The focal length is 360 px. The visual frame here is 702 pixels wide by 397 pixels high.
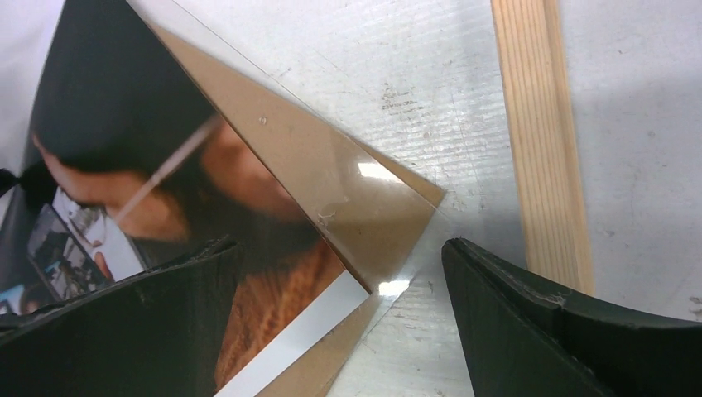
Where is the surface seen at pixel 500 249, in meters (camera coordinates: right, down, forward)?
(0.061, 0.020, 0.143)

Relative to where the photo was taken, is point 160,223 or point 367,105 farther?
point 160,223

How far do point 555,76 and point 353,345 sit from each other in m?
0.145

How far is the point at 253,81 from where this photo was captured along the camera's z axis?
183mm

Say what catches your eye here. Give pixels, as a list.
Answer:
- clear sheet (365, 206)

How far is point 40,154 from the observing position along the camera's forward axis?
11.11 inches

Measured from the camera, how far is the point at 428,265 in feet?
0.514

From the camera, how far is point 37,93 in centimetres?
27.5

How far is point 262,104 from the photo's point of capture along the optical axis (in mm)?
181

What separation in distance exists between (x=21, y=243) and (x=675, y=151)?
449 millimetres

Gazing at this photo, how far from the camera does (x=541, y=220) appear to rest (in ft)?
0.434

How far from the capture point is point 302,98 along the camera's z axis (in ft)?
0.571

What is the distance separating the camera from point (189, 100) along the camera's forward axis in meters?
0.202

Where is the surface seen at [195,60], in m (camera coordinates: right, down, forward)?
(-0.085, -0.076, 0.198)

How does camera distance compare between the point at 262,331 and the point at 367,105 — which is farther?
the point at 262,331

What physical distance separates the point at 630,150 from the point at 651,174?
10mm

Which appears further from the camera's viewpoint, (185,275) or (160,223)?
(160,223)

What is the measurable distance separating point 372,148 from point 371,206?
2.6 cm
